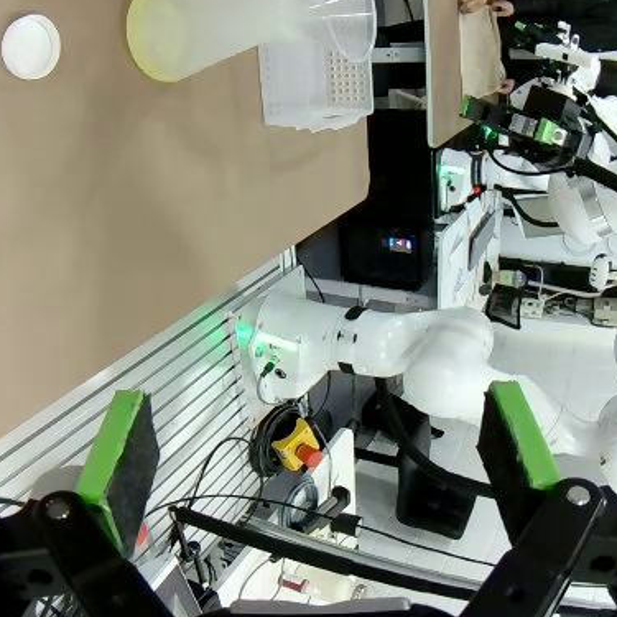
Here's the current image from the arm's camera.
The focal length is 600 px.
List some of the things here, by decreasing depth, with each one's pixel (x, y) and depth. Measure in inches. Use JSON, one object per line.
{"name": "red emergency stop button", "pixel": [311, 456], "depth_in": 43.2}
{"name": "white round lid", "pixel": [32, 43], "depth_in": 16.8}

